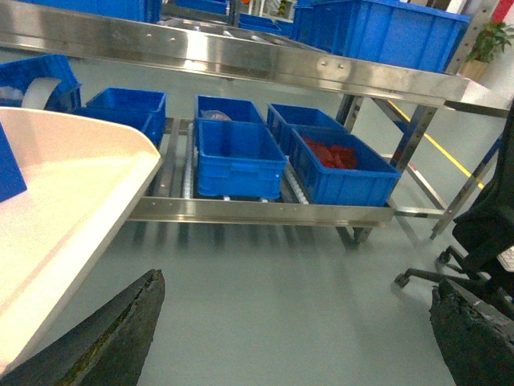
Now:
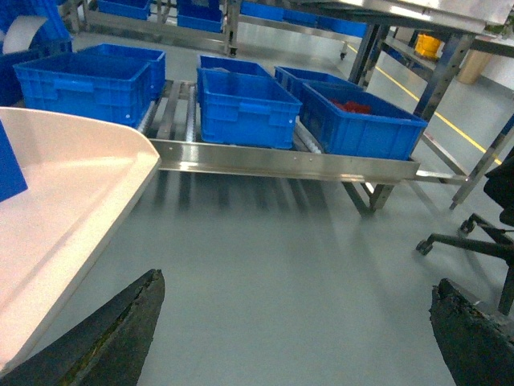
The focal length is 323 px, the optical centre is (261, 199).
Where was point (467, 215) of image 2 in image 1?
[445, 245]
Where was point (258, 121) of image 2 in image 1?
[249, 175]
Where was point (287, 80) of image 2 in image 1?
[278, 123]
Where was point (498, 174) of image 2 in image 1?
[464, 220]
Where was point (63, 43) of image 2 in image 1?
[73, 91]
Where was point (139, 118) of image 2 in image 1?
hidden
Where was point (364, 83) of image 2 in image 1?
[351, 121]
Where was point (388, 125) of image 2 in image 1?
[366, 176]
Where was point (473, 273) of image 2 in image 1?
hidden
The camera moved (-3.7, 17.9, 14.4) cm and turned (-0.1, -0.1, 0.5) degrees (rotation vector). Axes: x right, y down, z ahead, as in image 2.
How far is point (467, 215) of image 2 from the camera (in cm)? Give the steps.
Match in image 1: (445, 245)
Lens distortion: small
Corrected for the turn = (445, 245) rotated by (0.1, 0.1, -0.5) degrees = (446, 243)
Shift in y = 243 - 215 = 28 px
Pixels from centre = 243 - 199 = 44 px
Depth = (focal length * move down - pixels from centre * move ahead) / shift = (323 * 17.9 - 44 * 14.4) / 28 = (5781.7 - 633.6) / 28 = 5148.1 / 28 = 183.9 cm
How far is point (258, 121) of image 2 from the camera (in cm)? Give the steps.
Match in image 1: (249, 175)
Lens distortion: small
Corrected for the turn = (249, 175) rotated by (0.1, 0.1, -0.5) degrees = (249, 175)
Shift in y = 175 - 121 = 54 px
Pixels from centre = 175 - 199 = -24 px
Depth = (focal length * move down - pixels from centre * move ahead) / shift = (323 * 17.9 - (-24) * 14.4) / 54 = (5781.7 - (-345.6)) / 54 = 6127.3 / 54 = 113.5 cm
